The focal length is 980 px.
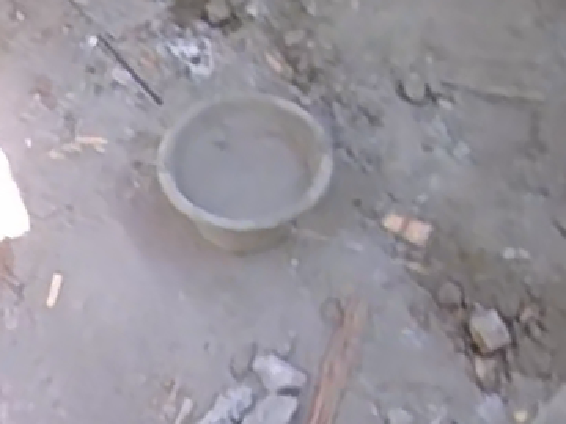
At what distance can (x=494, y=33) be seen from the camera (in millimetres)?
1865

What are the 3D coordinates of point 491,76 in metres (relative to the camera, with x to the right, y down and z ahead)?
(0.352, -0.234, 1.835)

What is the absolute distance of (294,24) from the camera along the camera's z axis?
1853mm

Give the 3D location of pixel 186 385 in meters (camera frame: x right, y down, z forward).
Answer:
(-0.142, 0.254, 1.421)

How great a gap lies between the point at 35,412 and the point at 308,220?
1.765ft

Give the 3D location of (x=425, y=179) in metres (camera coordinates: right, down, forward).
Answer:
(0.224, -0.050, 1.689)

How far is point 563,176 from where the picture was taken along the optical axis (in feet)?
5.735

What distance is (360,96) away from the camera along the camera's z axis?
178.7cm

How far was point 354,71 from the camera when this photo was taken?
1815mm

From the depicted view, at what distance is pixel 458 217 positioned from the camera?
5.467 ft

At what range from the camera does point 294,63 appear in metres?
1.806

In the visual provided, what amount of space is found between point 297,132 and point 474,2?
53.2 cm

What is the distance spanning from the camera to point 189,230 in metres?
1.587

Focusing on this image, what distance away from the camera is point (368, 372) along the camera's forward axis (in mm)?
1529
